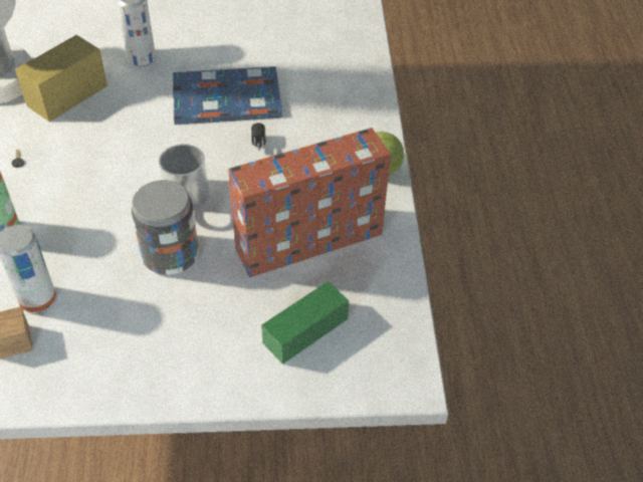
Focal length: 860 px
What's the z-distance of the book at column 226, row 95 from the camera? Tell me briefly.

Roughly 1.51 metres from the viewpoint.

Distance of the can at column 26, row 268 relative to point column 68, row 239? Tell me briefly.

Just about 0.17 metres.

Does point column 419, row 196 appear closer to the camera than point column 299, row 320 in this picture?

No.

Estimate the real-world distance between the book at column 226, row 95 and point column 299, row 320. Answer in a sentence.

I get 0.52 metres.

